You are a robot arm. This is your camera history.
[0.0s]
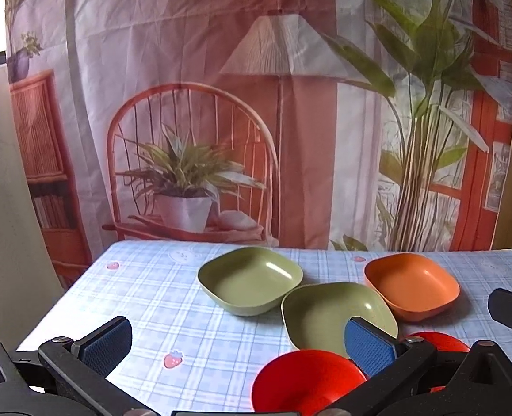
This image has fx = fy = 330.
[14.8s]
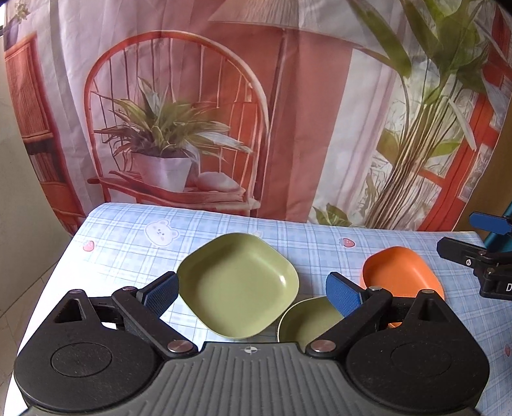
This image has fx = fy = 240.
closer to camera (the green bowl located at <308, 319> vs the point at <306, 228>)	the green bowl located at <308, 319>
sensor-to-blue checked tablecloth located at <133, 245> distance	34.8 cm
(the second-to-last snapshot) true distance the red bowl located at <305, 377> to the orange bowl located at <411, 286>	26.2 cm
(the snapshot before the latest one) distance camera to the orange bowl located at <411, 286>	47.8 cm
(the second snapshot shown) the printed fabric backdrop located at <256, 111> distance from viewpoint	37.6 cm
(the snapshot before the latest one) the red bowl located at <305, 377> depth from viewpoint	31.3 cm
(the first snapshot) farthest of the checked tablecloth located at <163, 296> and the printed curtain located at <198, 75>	the printed curtain
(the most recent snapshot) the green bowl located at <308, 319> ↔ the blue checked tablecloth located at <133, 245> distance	27.9 cm
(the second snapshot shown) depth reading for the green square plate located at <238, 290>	30.6 cm
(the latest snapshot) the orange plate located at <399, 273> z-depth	33.6 cm
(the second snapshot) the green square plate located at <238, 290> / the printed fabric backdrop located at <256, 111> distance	27.2 cm
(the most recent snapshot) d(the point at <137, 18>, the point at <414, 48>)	43.8 cm
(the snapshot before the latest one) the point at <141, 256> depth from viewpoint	59.3 cm
